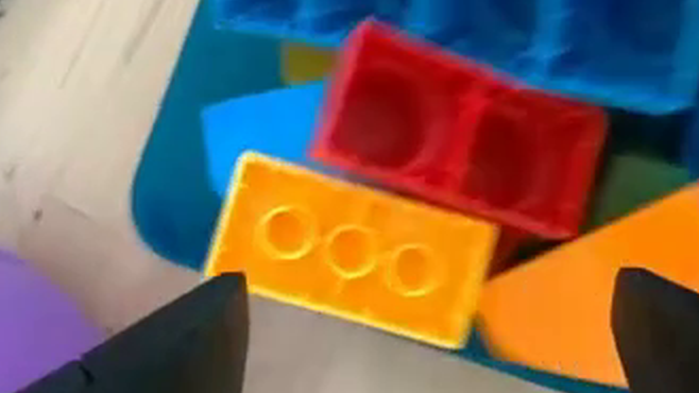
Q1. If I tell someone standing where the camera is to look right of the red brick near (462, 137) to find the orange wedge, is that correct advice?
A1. yes

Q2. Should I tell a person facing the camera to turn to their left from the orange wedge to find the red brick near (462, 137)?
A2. no

